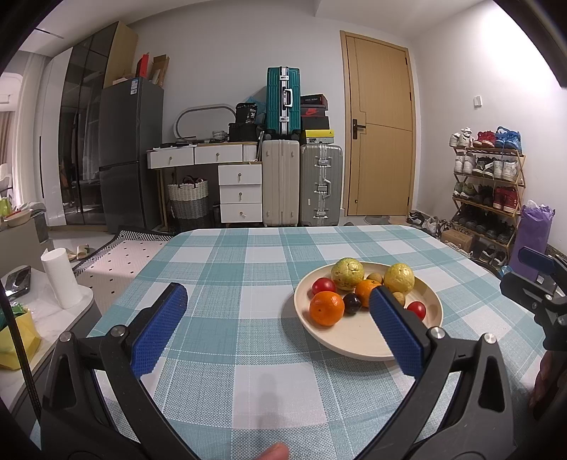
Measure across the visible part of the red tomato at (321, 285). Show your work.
Physical size ~ 3.5 cm
Opposite edges: (311, 286), (334, 284)
Size in pixels = sqrt((334 - 311)**2 + (286 - 284)**2) = 23 px
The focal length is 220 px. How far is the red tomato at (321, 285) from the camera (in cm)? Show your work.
Distance from the camera = focal length * physical size / size in pixels = 220 * 3.5 / 23 = 33.5 cm
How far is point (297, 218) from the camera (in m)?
1.91
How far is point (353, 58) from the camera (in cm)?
196.8
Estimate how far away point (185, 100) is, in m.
2.06
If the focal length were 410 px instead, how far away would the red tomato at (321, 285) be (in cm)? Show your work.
Distance from the camera = focal length * physical size / size in pixels = 410 * 3.5 / 23 = 62.4 cm
